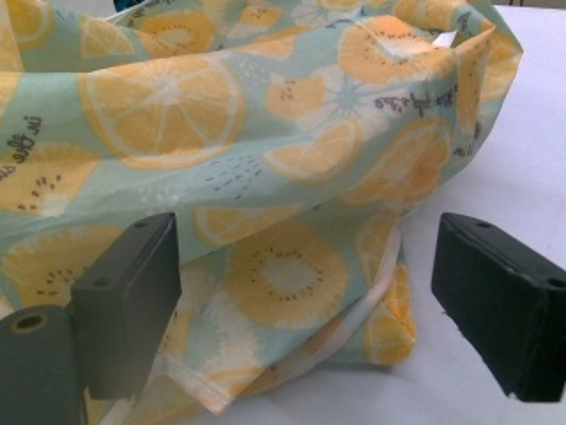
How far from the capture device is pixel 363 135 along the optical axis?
126 mm

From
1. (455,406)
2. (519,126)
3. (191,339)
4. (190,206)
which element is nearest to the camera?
(190,206)

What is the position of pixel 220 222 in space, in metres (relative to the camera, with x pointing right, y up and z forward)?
(-0.017, -0.003, 0.106)

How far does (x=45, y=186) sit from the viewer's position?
0.108 m

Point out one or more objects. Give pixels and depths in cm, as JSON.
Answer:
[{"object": "cloth bag", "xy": [190, 133], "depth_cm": 12.1}]

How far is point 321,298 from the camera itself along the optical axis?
5.83 inches

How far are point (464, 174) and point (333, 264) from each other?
0.137 meters

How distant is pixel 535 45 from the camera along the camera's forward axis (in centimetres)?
34.3

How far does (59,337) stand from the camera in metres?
0.057

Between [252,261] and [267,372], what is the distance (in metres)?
0.044

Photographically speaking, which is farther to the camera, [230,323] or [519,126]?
[519,126]

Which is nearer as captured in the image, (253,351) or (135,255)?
(135,255)

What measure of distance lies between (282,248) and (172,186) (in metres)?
0.061

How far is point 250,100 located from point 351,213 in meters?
0.059

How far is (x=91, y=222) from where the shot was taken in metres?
0.092

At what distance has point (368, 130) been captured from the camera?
12.7 cm

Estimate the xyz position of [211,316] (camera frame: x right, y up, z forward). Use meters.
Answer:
(-0.026, -0.037, 0.137)

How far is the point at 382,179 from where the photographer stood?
14.1 cm
